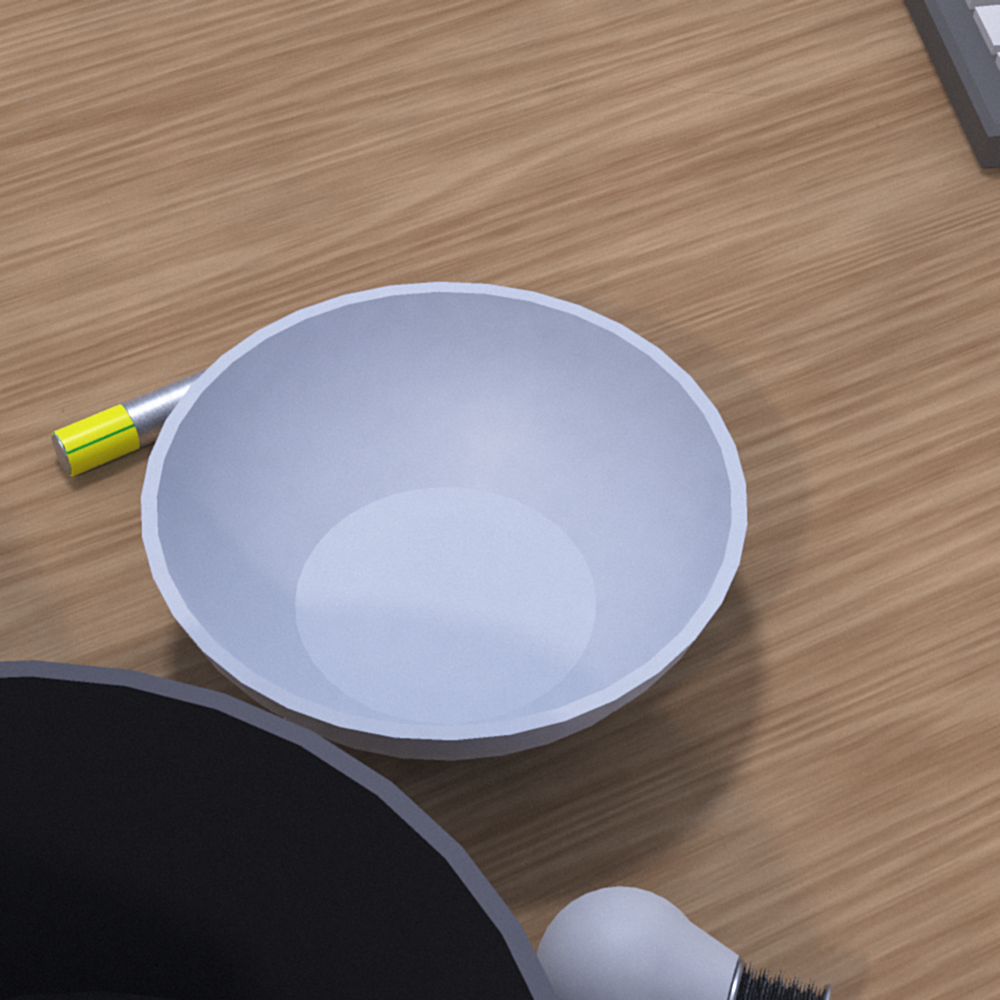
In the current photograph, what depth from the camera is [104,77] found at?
57.2cm

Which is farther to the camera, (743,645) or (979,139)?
(979,139)

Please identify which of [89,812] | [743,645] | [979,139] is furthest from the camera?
[979,139]

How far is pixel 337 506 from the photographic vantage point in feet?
1.538

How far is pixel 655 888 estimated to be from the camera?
41.6cm

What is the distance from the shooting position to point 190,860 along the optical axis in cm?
35.9

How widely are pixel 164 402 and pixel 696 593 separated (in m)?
0.130

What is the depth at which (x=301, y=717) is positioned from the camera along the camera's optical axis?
1.303 ft

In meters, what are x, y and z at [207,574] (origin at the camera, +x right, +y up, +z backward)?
(-0.058, -0.015, -0.438)

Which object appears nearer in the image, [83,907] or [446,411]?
[83,907]

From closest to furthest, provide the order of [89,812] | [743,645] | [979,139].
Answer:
1. [89,812]
2. [743,645]
3. [979,139]

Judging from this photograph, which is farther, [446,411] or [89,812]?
[446,411]

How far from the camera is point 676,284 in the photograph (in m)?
0.524

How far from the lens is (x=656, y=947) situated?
14.75 inches

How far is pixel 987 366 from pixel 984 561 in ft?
0.192

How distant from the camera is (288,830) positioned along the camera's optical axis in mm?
340

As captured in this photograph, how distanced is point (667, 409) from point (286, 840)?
148 millimetres

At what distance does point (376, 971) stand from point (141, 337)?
0.203 meters

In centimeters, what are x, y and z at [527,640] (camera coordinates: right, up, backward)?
(0.6, -2.8, -44.9)

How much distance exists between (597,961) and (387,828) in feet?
0.230

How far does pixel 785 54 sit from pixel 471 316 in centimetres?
16.0

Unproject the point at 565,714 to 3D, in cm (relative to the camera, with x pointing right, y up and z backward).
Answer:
(1.2, -3.8, -39.5)

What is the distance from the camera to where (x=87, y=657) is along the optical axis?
0.449m
